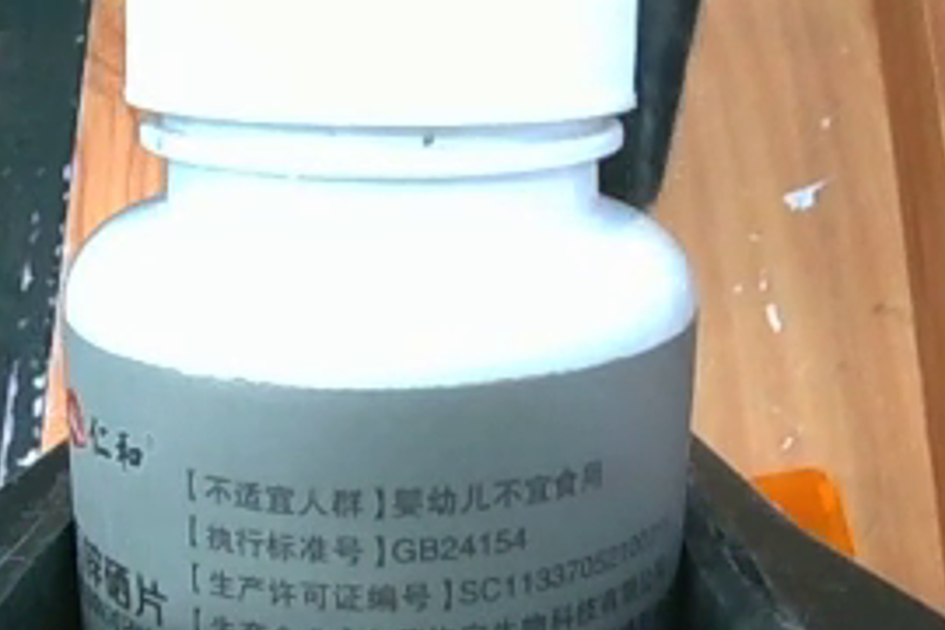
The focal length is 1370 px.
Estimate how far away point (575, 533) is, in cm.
9.3
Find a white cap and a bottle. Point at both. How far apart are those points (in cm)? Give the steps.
White cap: at (397, 33), depth ≈ 8.7 cm
Bottle: at (379, 362), depth ≈ 8.6 cm
Offset in the image plane ≈ 2.1 cm
Depth offset = 8.7 − 8.6 = 0.1 cm
Straight-line distance = √(offset in the image plane² + depth offset²) = √(2.1² + 0.1²) = 2.1 cm
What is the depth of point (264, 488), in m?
0.09
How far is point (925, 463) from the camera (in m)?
0.37
